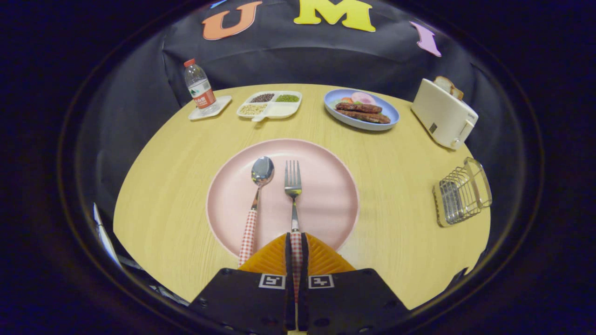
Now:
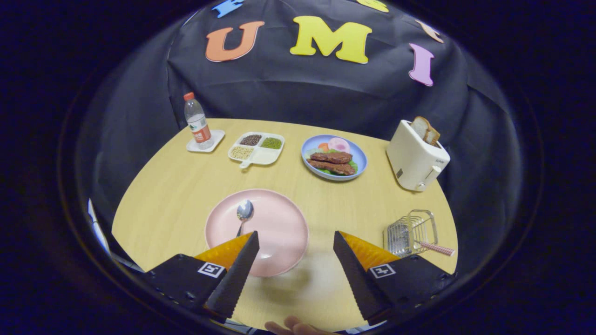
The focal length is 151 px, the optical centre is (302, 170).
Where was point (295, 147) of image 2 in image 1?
[315, 100]
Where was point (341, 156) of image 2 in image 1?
[370, 106]
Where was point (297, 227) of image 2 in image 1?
[338, 184]
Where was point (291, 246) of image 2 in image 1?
[333, 212]
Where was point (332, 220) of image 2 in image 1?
[377, 174]
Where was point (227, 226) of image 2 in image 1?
[239, 193]
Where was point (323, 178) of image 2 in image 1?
[355, 128]
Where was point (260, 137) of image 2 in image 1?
[272, 95]
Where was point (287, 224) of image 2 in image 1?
[324, 181]
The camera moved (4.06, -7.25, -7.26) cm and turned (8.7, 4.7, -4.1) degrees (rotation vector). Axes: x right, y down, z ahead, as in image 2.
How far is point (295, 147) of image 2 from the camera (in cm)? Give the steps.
In image 1: (315, 100)
Lens distortion: too large to triangulate
Estimated depth: about 48.7 cm
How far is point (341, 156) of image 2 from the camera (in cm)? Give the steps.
In image 1: (370, 106)
Lens distortion: too large to triangulate
Estimated depth: about 41.1 cm
